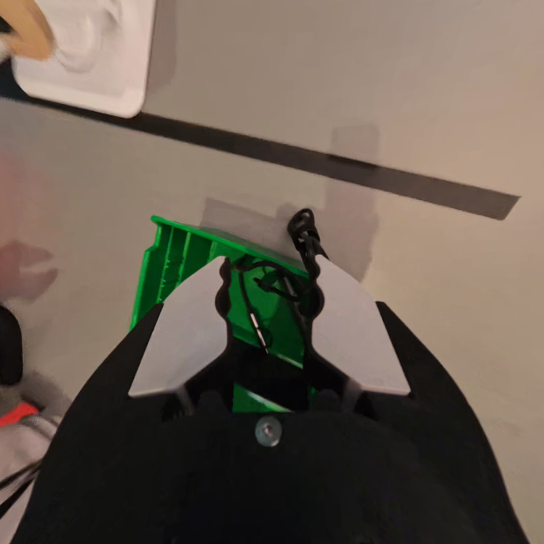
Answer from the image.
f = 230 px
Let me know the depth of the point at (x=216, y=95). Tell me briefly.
Approximately 10.7 inches.

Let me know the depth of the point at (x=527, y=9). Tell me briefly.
Approximately 7.5 inches.

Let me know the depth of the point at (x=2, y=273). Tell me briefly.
Approximately 17.1 inches.

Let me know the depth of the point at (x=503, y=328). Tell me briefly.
Approximately 9.5 inches.

